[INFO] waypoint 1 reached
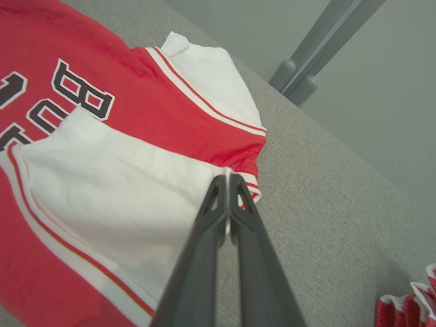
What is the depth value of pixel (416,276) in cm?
25.6 cm
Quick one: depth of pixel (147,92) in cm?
21.9 cm
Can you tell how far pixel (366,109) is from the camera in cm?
53.5 cm
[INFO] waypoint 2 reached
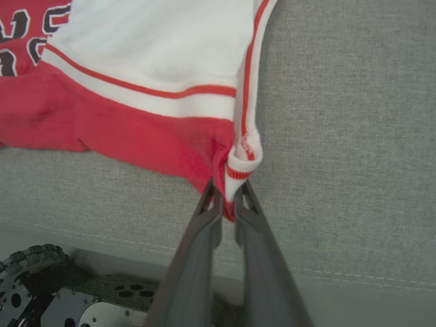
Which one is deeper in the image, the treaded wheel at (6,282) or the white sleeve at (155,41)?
the treaded wheel
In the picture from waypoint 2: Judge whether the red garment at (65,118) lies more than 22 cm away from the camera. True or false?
false
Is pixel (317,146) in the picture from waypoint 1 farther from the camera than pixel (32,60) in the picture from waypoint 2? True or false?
true
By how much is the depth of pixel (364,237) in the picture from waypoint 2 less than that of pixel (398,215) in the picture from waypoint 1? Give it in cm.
16.2 cm
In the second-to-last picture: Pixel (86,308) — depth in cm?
13.9 cm
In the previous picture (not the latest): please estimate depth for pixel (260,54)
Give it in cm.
58.3 cm
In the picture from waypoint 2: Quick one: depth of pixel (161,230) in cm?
15.8 cm
